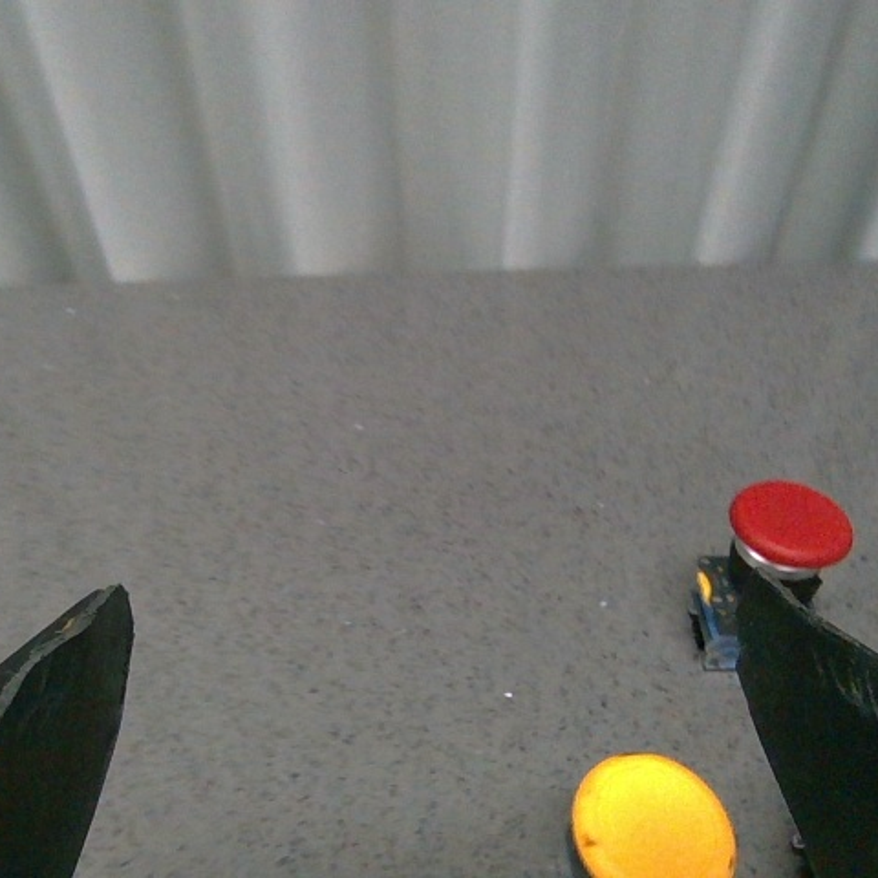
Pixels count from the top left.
Input: Seen from the wrist camera, if a straight sideways move brings the gripper against the yellow cap located at (650, 822), which side of the yellow cap located at (650, 822), left or right, gets touched? Return JSON.
Output: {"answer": "left"}
Input: From the camera's view, which of the two is not the rightmost: the red button located at (783, 520) or the yellow cap located at (650, 822)? Return JSON.
Output: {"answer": "the yellow cap"}
Input: If the picture loses rows of pixels from its top, does the yellow cap located at (650, 822) outlast the red button located at (783, 520)? Return JSON.
Output: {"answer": "yes"}
